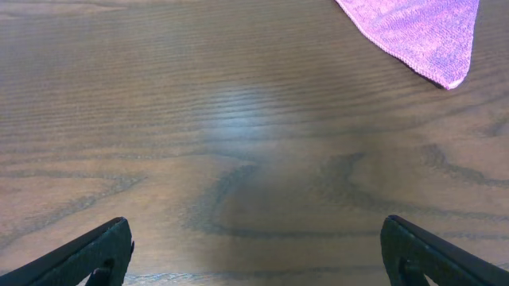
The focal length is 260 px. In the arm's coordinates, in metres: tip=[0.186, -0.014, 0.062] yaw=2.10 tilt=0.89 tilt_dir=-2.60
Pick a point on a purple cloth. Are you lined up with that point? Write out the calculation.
Purple cloth: pixel (419, 28)
Going straight down, the gripper lands at: (254, 249)
Gap right in the picture ~ 0.151 m
Gap up in the picture ~ 0.186 m
Picture right, in the arm's axes = (cos(yaw), sin(yaw)) = (cos(2.10), sin(2.10)) = (-0.505, 0.863)
Picture up, in the arm's axes = (-sin(yaw), cos(yaw)) = (-0.863, -0.505)
Move = gap right * picture right + gap up * picture up = 0.151 * (-0.505, 0.863) + 0.186 * (-0.863, -0.505) = (-0.237, 0.036) m
Goal = tip + move = (0.186, -0.014) + (-0.237, 0.036) = (-0.051, 0.022) m
Distance to move = sqrt((-0.237)**2 + 0.036**2) = 0.240 m
Lined up (within 0.02 m)? 0.240 >= 0.02, so no
